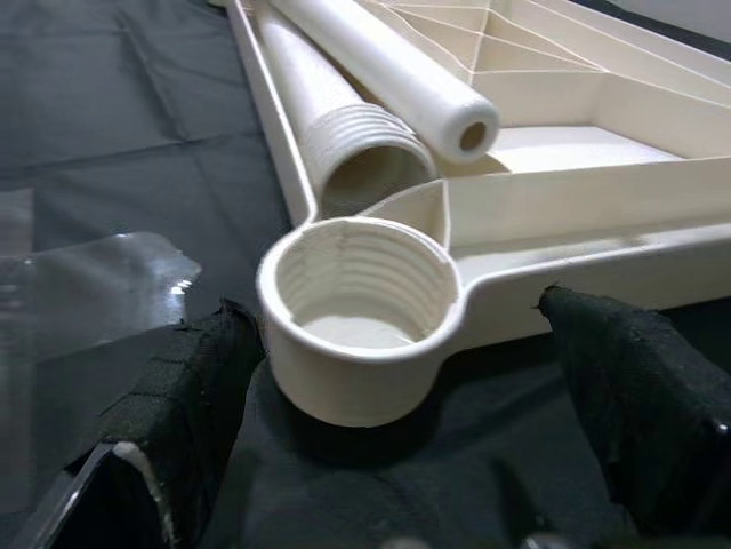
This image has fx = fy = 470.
Tell me how far into the scene the point at (433, 286) sits, measured from the camera. A rough figure will do. 15 centimeters
Of the two, the point at (259, 118) and the threaded corner socket seen at (355, 307), which is closest to the camera? the threaded corner socket seen at (355, 307)
If I'm looking through this camera, how far away is the point at (216, 326)? A rough figure will do. 9 centimeters
Ranking the point at (685, 375) and the point at (656, 212) by distance from the camera, which comes out farther? the point at (656, 212)
